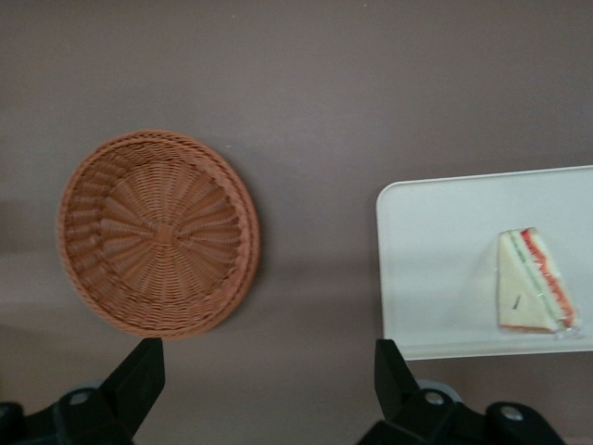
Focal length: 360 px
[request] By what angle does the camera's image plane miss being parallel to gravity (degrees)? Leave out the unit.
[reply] 83
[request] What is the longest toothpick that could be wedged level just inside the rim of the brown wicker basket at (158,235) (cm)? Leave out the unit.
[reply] 27.3
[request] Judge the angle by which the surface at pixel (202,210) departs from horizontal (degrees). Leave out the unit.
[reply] 1
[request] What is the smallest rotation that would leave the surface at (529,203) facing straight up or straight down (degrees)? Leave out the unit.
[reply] 0
